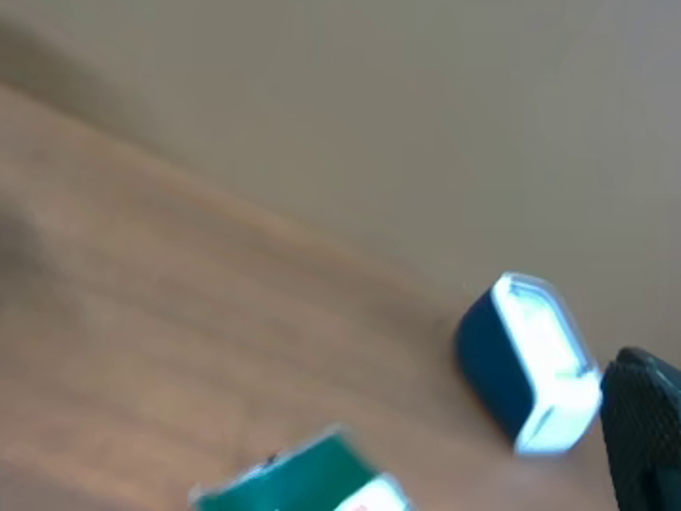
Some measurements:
How far sideways, vertically and forward or back is the pale green packet at (320, 479) from the tool tip? Right 0.9 inches, down 9.8 inches and forward 6.8 inches.
